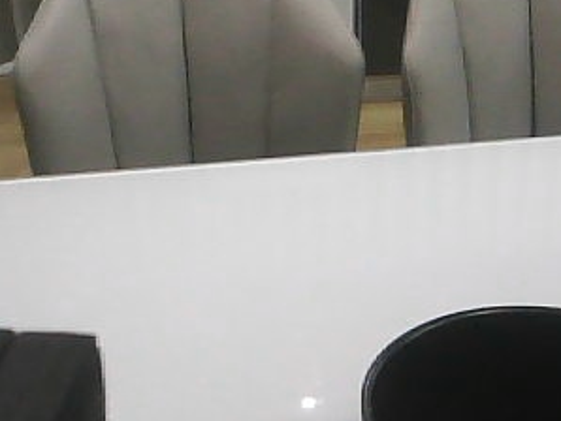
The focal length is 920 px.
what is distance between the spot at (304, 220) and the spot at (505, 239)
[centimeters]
17.4
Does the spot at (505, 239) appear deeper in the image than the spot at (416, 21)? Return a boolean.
false
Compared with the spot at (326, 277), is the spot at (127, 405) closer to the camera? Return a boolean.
true
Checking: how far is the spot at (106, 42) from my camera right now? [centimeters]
131.9
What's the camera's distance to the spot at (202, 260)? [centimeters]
74.2
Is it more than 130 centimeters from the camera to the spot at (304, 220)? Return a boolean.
false
